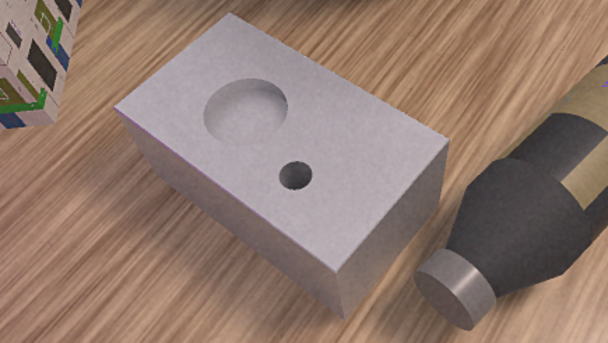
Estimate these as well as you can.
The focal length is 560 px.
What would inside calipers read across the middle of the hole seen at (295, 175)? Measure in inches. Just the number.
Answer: 0.5
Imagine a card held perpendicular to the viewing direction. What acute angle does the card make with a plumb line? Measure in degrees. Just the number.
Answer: 56
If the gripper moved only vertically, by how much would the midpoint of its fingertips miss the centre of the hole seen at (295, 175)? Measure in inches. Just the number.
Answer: 3.6
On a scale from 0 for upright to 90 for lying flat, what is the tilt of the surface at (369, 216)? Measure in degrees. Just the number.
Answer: 89
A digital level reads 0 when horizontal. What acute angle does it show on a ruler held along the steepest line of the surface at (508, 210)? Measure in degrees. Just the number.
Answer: 25
